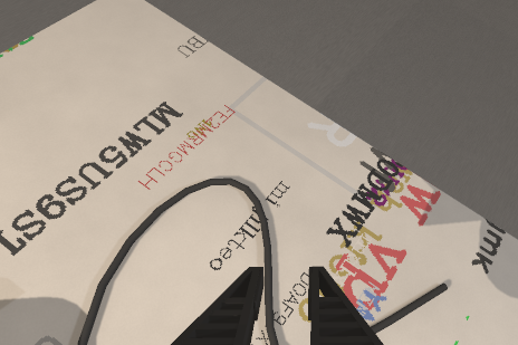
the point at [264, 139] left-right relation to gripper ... left
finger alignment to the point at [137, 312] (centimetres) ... left 7.3 and down 5.1
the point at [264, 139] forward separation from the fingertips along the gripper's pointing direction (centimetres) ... 14.2
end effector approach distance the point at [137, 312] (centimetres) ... 5.3
